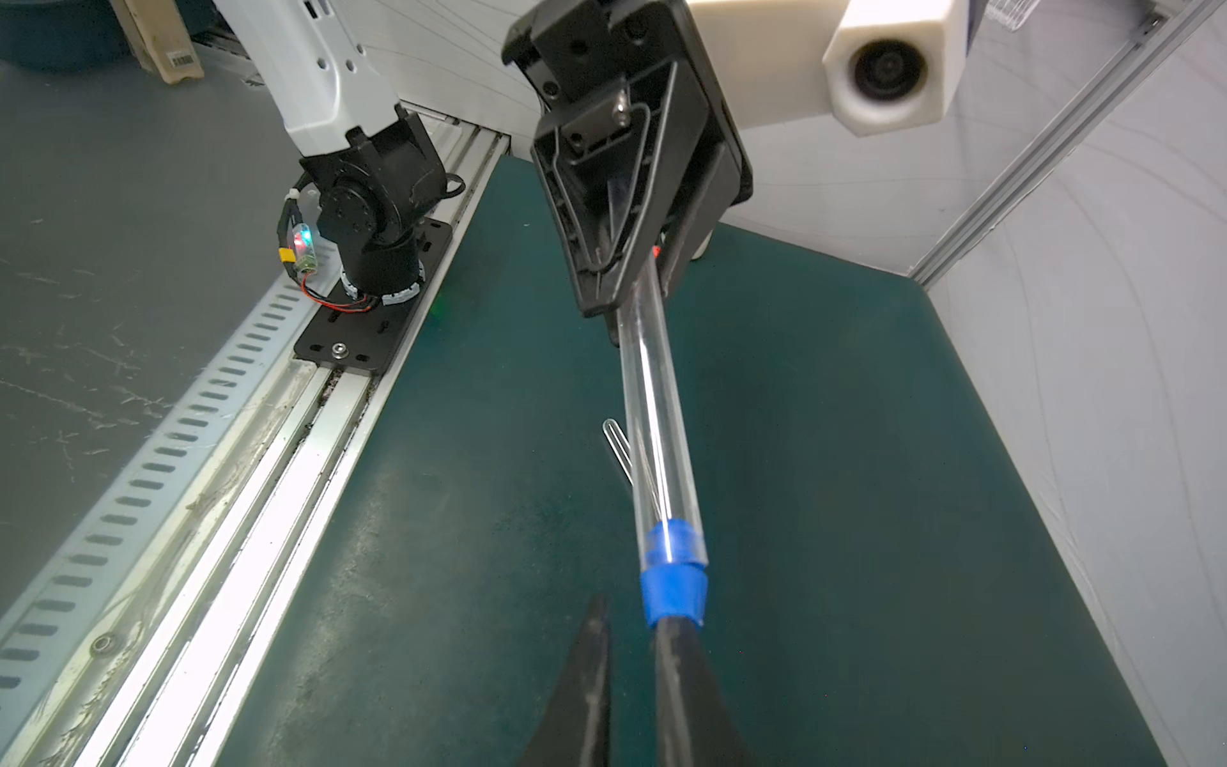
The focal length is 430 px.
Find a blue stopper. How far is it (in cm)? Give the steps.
Location: (671, 585)
Edge pixels: (641, 574), (704, 571)
Size in pixels = √((704 - 641)² + (574 - 571)²) = 63 px
Real size ≈ 1.4 cm
Depth = focal length × real size / size in pixels = 430 × 1.4 / 63 = 9.6 cm
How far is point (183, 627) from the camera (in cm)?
25.1
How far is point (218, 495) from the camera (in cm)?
29.2
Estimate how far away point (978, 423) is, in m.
0.597
